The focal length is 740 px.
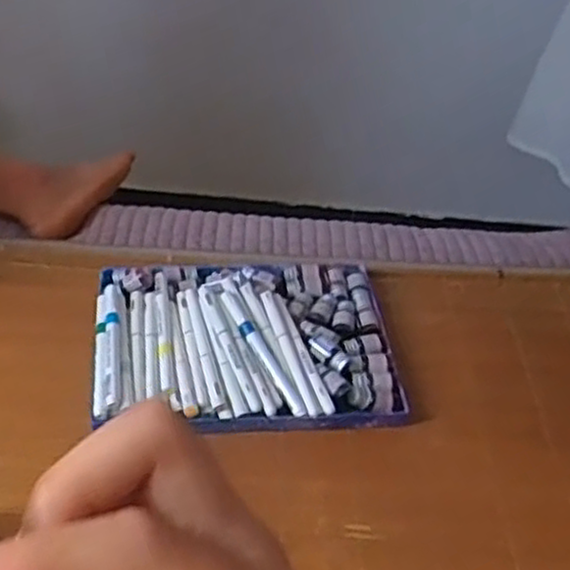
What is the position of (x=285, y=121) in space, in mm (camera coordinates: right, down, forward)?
(-1, -335, 1511)

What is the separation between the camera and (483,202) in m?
1.279

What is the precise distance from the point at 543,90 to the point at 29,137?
103.3 centimetres

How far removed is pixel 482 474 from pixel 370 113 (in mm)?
941

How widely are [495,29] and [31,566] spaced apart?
1.268 metres

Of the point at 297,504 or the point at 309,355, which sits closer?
the point at 297,504

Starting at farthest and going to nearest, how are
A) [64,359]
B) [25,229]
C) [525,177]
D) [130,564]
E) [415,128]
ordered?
1. [415,128]
2. [525,177]
3. [25,229]
4. [64,359]
5. [130,564]

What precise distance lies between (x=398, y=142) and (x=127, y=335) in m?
0.864

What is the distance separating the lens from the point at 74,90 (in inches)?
60.04

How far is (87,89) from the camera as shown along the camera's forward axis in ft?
4.999

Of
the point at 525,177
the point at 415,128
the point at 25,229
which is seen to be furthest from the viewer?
the point at 415,128

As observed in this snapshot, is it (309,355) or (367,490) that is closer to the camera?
(367,490)

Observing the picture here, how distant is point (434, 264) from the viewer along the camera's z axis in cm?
80.2

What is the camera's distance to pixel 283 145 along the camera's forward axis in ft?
5.013

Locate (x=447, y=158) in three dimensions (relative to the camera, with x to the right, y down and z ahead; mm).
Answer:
(284, -223, 1316)

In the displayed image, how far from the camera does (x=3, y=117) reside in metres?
1.548

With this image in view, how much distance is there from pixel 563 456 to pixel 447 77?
2.780 feet

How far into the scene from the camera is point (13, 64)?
1505 mm

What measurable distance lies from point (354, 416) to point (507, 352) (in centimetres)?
18.2

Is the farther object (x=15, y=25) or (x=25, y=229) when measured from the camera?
(x=15, y=25)

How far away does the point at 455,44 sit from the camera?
1293 mm

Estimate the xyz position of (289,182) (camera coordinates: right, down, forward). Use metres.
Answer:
(0.009, -0.214, 1.551)

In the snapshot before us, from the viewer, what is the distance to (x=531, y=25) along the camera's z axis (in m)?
1.177
